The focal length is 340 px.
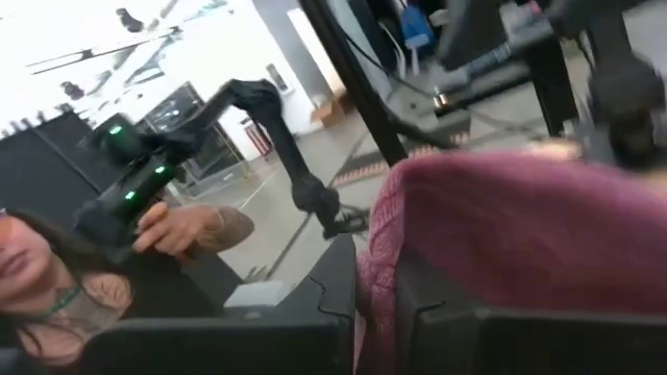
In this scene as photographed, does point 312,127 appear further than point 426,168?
Yes

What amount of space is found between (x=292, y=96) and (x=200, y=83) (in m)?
1.476

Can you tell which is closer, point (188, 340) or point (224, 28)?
point (188, 340)

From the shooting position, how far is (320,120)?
226.62 inches

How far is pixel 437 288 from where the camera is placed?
6.8 centimetres

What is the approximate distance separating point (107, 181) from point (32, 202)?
1.378 ft

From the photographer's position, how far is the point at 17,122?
1.882 metres

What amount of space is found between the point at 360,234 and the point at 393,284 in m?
0.777

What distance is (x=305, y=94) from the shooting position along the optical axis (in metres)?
5.764

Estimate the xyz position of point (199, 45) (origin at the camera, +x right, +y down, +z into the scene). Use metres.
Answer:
(-2.035, -2.246, 5.218)

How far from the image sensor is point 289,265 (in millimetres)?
2702

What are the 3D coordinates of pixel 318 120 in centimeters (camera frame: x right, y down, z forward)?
(-20.7, -119.0, 580.5)

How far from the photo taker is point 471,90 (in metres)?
1.044

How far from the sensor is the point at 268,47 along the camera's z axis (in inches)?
213.00

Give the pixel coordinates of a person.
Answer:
[63,281]

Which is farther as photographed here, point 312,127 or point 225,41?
point 312,127

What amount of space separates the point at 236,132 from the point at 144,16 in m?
2.186

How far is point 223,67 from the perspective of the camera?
17.557ft
